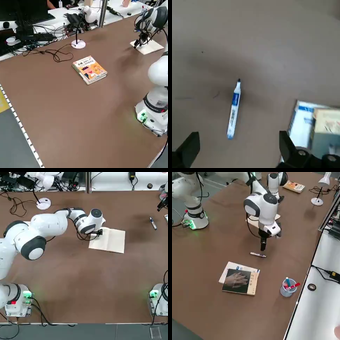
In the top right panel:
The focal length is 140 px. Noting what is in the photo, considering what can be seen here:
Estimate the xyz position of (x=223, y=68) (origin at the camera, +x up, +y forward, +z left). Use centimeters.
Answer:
(3.4, 29.0, 7.2)

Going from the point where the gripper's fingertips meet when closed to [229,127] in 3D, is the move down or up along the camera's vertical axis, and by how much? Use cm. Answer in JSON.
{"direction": "down", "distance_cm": 4.1}

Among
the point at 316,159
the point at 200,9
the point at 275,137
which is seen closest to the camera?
the point at 316,159

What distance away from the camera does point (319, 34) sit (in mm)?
287

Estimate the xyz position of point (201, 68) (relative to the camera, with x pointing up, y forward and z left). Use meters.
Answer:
(0.035, 0.288, 0.119)

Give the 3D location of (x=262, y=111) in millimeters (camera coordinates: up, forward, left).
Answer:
(-61, 304, -13)

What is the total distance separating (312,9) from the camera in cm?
28.0

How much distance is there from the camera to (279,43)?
0.940 feet

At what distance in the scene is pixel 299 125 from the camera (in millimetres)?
301

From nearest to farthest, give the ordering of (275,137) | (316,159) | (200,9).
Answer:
(316,159), (200,9), (275,137)

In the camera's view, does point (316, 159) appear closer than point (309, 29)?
Yes

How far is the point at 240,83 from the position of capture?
0.968ft

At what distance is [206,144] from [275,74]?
227 millimetres

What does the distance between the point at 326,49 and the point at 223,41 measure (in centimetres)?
21.7

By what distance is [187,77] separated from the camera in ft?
0.95

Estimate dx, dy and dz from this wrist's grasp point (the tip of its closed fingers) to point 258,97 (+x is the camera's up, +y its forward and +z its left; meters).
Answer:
(0.026, 0.145, -0.022)

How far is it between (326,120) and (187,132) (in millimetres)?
307

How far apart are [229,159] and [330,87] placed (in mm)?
282

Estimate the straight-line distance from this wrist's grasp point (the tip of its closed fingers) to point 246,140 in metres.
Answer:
0.17

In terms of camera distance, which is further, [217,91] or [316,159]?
[217,91]

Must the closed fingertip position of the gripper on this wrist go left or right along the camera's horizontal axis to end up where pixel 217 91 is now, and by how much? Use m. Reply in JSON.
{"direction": "left", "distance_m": 0.066}

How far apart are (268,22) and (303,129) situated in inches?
9.46

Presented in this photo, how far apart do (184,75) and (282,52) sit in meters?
0.22

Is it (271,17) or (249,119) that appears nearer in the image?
(271,17)

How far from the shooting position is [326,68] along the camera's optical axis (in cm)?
29.6

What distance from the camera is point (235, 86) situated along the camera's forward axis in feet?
0.97

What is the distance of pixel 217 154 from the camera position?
0.32 metres
